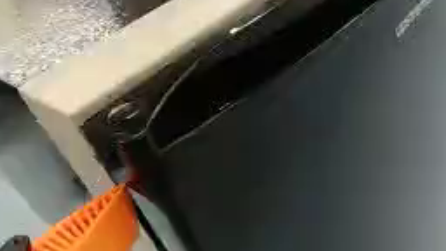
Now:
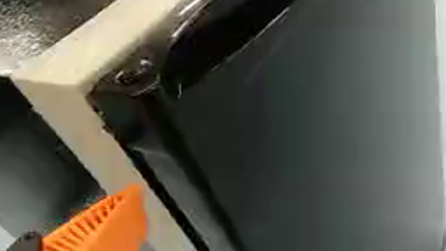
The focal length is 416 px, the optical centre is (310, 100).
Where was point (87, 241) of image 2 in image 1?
moved
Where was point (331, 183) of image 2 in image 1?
[333, 228]
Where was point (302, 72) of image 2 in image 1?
[316, 117]
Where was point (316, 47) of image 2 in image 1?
[336, 92]
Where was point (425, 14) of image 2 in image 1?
out of view
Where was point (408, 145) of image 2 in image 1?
[429, 188]
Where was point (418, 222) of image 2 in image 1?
out of view
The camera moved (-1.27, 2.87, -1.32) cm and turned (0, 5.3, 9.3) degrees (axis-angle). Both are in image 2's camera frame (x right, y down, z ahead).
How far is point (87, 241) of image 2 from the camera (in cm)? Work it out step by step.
Same point in image 1: it moved, so can't triangulate
Depth ~ 13.8 cm
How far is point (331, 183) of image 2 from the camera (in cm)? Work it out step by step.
Same point in image 1: (333, 228)
Lens distortion: small
Corrected for the turn = (333, 228) rotated by (0, -5.3, -9.3) degrees = (315, 225)
Shift in y = 225 - 183 = 42 px
Pixels from centre = 225 - 100 = 125 px
Depth = (focal length * move down - pixels from centre * move ahead) / shift = (416 * 2.87 - 125 * (-1.32)) / 42 = (1193.92 - (-165)) / 42 = 1358.92 / 42 = 32.4 cm
